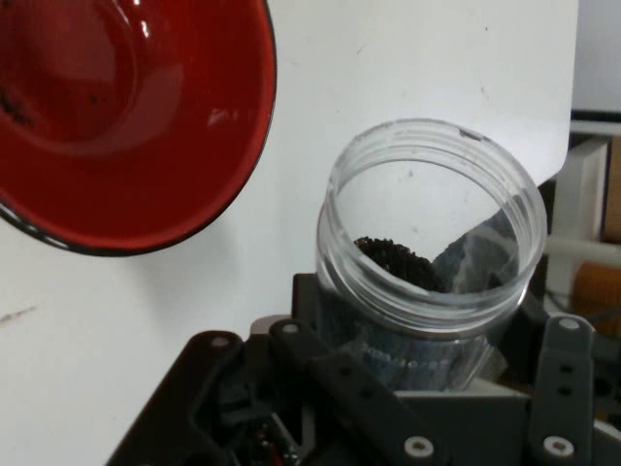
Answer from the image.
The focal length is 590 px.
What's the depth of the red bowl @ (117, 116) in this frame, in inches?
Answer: Maybe 11.5 in.
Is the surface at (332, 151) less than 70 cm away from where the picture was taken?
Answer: Yes.
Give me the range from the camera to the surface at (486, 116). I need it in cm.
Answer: It's roughly 60.6 cm from the lens.
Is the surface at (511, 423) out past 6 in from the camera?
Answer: No.
